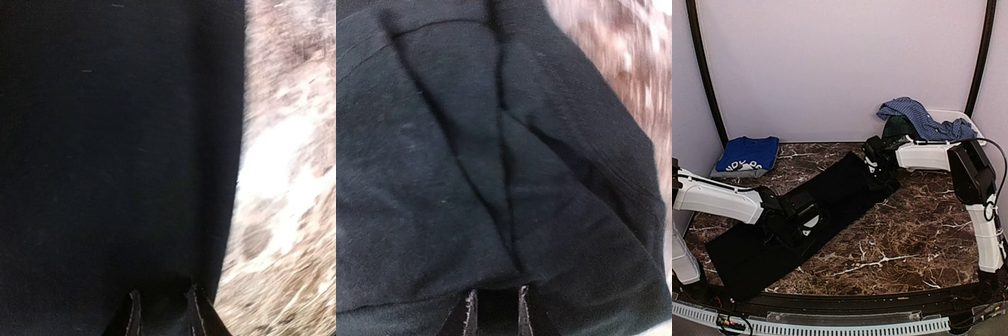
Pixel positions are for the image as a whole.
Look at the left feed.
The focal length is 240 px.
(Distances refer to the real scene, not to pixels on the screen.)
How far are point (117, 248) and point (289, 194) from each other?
0.074 metres

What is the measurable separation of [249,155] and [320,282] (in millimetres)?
92

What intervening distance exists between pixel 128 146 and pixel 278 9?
0.085 metres

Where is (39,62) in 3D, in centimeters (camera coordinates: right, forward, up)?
(-4.4, 6.9, 3.7)

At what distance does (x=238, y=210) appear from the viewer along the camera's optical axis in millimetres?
91

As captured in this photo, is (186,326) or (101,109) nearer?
(101,109)

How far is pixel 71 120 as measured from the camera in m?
0.076

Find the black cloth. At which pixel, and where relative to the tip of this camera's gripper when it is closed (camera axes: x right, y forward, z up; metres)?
(82,140), offset (-0.029, -0.014, 0.064)

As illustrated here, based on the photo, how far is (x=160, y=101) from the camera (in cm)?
7.9

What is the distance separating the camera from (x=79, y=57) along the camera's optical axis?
7.1 cm

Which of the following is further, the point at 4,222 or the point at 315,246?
the point at 315,246

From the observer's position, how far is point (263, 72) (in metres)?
0.083

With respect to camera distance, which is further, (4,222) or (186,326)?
(186,326)

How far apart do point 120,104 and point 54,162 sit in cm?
3.1

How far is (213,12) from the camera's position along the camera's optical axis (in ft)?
0.245

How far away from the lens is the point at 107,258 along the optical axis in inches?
3.40

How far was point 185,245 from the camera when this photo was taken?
0.297 ft

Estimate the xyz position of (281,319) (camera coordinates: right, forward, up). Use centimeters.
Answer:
(6.6, 10.8, -8.6)
